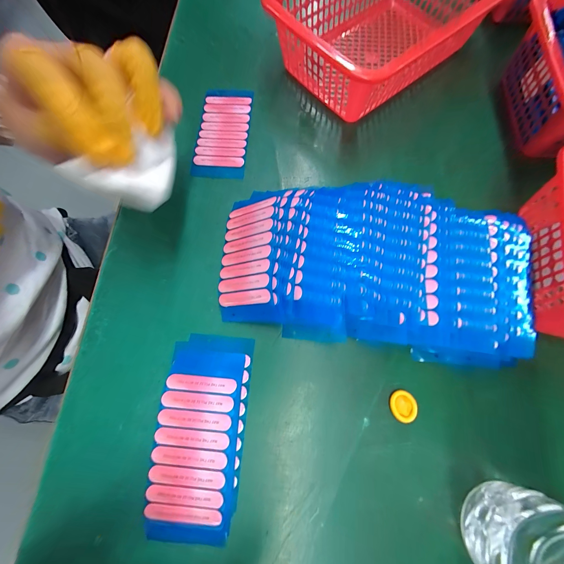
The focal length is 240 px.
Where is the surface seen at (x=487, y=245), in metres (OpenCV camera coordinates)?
(0.159, -0.028, 0.184)

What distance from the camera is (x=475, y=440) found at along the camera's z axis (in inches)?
7.02

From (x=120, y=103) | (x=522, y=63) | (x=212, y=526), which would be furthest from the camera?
(x=522, y=63)

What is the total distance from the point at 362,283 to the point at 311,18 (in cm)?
30.5

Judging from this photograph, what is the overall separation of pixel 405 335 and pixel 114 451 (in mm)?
231

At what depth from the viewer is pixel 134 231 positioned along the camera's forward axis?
0.726ft

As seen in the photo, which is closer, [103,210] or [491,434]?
[491,434]

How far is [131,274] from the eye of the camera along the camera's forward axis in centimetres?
21.5

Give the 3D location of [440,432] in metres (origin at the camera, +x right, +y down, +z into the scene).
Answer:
(0.120, 0.114, 0.181)

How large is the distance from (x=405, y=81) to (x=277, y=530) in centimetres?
41.8

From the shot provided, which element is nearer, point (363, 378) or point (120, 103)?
point (120, 103)

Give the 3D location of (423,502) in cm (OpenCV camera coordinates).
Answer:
(10.0, 15.5, 16.8)

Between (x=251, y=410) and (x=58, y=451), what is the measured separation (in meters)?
0.145

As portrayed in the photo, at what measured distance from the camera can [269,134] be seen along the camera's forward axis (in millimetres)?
256

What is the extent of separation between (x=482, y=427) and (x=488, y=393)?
26 mm

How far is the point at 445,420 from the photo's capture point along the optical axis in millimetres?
183

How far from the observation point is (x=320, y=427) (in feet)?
0.601

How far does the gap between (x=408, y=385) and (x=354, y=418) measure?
0.164ft

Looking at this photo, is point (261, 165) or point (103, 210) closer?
point (261, 165)

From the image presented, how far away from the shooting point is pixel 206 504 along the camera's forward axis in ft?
0.515

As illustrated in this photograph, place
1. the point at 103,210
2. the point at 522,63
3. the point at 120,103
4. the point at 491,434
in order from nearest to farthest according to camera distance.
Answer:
the point at 120,103, the point at 491,434, the point at 522,63, the point at 103,210

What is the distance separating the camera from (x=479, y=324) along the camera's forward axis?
16.9cm

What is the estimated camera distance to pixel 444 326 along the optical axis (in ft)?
0.555
